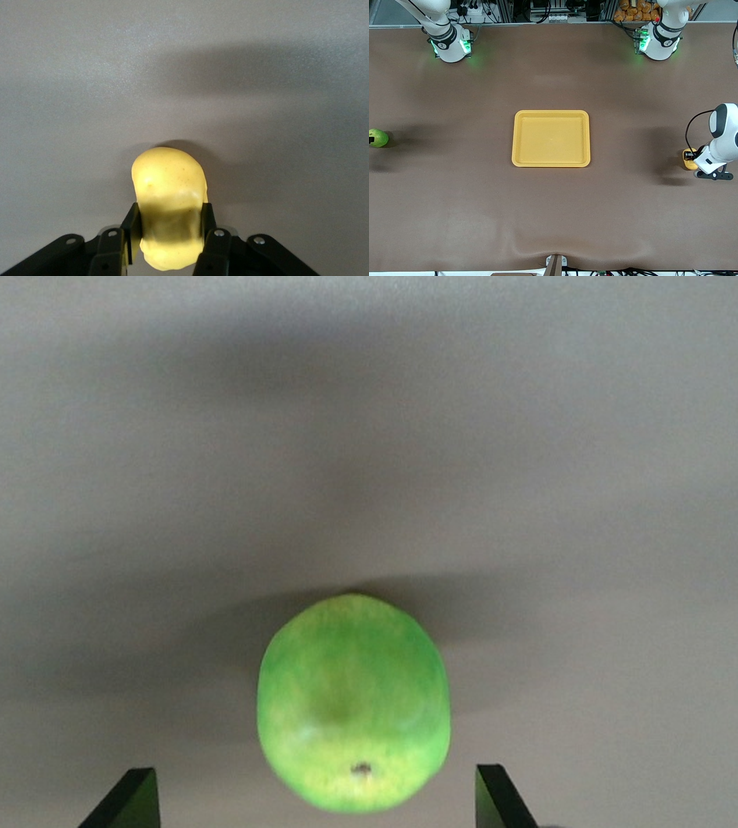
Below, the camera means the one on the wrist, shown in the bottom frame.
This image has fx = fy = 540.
Q1. Is the glossy round green apple at <352, 705> on the gripper's right or left side?
A1. To bring the tool in line with the glossy round green apple at <352, 705>, nudge it right.

Q2. How far ahead of the fingertips, in the direction they point, is the glossy round green apple at <352, 705>? No need to be exact.
A2. The axial distance from the jaws to the glossy round green apple at <352, 705> is 3 centimetres.

Q3. Tell me whether the hand should shift up or down, as the wrist camera sees it, to point at the glossy round green apple at <352, 705>.
A3. To line up on the glossy round green apple at <352, 705>, the camera view shows the gripper should go up.

